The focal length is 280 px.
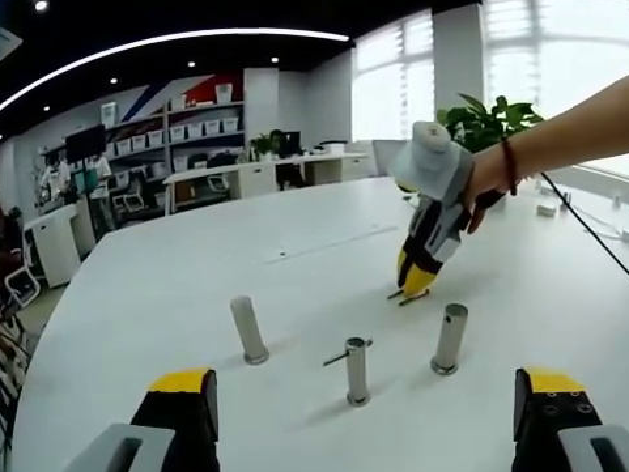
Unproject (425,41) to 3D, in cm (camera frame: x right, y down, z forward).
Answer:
(124.7, -246.2, 261.2)

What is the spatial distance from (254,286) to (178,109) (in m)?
5.238

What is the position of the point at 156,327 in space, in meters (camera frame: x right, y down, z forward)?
(-0.207, 0.110, 0.298)

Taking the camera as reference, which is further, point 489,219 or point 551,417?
point 489,219

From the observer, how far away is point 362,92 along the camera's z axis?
154.87 inches

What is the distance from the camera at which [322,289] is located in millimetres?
363

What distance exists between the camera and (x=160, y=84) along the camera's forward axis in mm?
4261

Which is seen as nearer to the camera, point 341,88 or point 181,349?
point 181,349

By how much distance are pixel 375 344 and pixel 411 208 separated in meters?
0.546

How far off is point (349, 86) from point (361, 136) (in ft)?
3.145

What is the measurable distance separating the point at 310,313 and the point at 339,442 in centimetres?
17.0

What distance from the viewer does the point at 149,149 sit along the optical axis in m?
4.251

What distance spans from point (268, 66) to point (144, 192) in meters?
3.409

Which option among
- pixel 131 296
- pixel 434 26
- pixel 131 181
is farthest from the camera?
pixel 131 181

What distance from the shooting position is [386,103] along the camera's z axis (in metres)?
3.523

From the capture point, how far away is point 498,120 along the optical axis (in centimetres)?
65.4

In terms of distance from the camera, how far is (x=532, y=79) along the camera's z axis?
1.587 meters

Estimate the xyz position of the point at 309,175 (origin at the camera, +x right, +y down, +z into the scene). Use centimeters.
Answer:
(-9.0, -89.2, 406.4)

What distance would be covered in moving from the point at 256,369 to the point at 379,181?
1.087 meters

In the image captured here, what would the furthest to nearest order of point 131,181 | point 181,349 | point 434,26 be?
point 131,181, point 434,26, point 181,349

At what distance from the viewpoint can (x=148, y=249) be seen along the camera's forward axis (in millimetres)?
579

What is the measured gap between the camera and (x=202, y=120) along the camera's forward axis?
4577 millimetres

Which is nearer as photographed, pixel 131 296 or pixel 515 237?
pixel 131 296
